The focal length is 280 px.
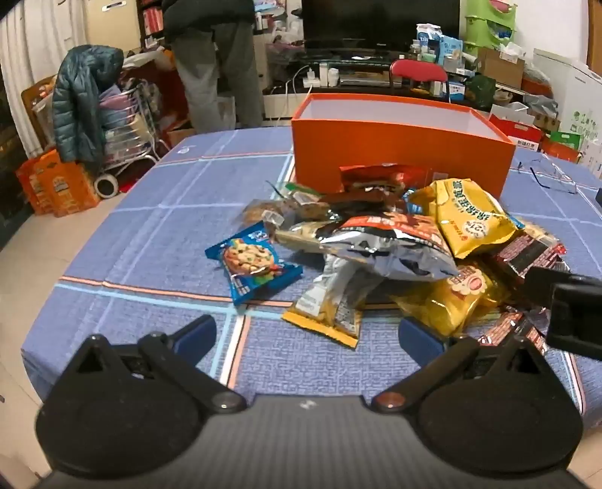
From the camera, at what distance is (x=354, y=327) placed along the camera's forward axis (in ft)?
0.70

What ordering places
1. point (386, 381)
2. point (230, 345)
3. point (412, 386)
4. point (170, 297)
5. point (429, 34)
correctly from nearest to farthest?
point (412, 386)
point (386, 381)
point (230, 345)
point (170, 297)
point (429, 34)

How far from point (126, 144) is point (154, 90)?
1.164 ft

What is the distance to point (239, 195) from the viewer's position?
1.261ft

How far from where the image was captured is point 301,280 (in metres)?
0.26

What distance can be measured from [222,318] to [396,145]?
263mm

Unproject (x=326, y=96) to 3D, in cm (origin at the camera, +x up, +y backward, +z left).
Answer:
(26.0, -42.5, -2.5)

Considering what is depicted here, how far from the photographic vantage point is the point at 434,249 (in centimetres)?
17.6

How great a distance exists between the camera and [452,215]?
0.23 m

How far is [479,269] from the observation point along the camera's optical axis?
0.21m

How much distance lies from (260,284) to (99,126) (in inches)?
54.35

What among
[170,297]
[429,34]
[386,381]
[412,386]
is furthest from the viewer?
[429,34]

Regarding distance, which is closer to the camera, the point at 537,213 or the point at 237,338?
the point at 237,338

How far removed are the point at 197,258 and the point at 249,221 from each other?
72 mm

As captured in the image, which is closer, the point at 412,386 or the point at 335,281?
the point at 412,386

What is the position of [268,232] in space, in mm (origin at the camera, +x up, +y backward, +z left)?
(19, -295, 46)

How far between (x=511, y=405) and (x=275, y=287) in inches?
8.51

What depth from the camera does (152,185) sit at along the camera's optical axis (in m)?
0.44

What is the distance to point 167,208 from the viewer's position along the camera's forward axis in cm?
37.4

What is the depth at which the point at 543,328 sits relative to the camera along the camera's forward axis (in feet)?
0.65

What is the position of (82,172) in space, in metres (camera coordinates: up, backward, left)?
(0.414, -1.089, 1.227)

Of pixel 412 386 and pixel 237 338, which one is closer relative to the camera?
pixel 412 386

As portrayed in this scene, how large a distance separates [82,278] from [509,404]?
16.42 inches
